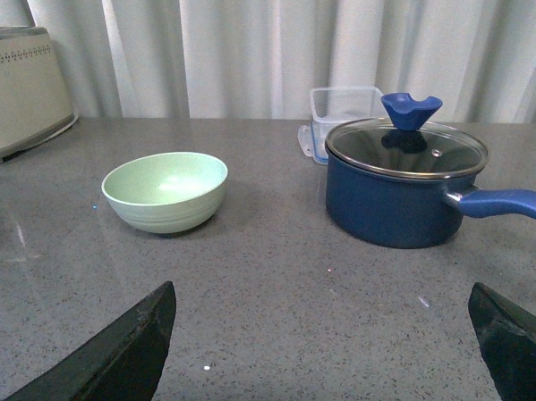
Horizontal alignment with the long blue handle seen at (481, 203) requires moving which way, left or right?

I'd say right.

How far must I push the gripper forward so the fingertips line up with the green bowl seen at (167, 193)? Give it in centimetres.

32.3 cm in the pointing direction.

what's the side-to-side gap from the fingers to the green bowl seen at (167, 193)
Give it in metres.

0.159 m to the left or so.

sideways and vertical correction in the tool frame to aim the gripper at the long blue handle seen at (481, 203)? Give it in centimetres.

It's 15.7 cm to the right and 7.4 cm down.

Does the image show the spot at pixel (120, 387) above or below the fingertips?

In the image, the spot at pixel (120, 387) is below the fingertips.

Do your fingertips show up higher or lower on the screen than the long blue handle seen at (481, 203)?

The fingertips are lower in the frame.

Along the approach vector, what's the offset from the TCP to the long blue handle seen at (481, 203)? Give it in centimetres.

18.8 cm from the fingertips.

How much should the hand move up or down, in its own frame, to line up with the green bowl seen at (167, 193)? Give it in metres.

In the end effector's frame, the vertical correction needed to align with the green bowl seen at (167, 193) is 0.135 m down.

